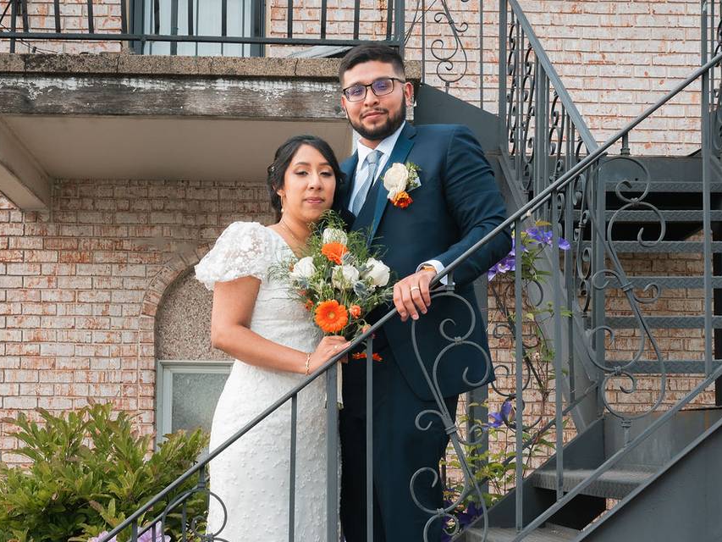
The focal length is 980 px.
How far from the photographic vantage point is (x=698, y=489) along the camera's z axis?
2877 millimetres

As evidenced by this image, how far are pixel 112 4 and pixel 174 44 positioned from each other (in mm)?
1212

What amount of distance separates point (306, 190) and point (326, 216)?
0.34 feet

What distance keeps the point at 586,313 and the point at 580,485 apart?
1553 mm

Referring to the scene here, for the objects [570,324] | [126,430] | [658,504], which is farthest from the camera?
[126,430]

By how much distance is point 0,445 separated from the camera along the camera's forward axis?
642cm

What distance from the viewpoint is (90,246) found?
6.60 m

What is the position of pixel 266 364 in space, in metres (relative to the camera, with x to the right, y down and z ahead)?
(-0.30, 0.29, 3.06)

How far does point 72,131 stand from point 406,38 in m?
1.98

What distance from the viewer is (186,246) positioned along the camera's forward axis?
664 cm

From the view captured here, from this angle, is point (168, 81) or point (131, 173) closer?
point (168, 81)

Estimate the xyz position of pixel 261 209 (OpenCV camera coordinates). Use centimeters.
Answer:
(-68, -42, 668)

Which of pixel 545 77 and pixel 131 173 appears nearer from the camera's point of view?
pixel 545 77

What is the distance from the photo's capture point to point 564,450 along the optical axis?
3.91 m

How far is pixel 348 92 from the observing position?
10.2 ft

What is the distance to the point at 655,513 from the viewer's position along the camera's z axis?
2.88 meters

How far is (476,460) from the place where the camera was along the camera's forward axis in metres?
4.29

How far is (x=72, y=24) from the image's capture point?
6.71m

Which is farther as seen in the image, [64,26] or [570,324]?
[64,26]

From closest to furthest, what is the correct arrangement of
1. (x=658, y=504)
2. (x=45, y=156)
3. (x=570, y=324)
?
1. (x=658, y=504)
2. (x=570, y=324)
3. (x=45, y=156)

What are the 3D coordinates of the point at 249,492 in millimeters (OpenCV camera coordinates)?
(-357, 707, 3122)

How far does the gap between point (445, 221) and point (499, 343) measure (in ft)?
12.0

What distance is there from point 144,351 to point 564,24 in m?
3.73
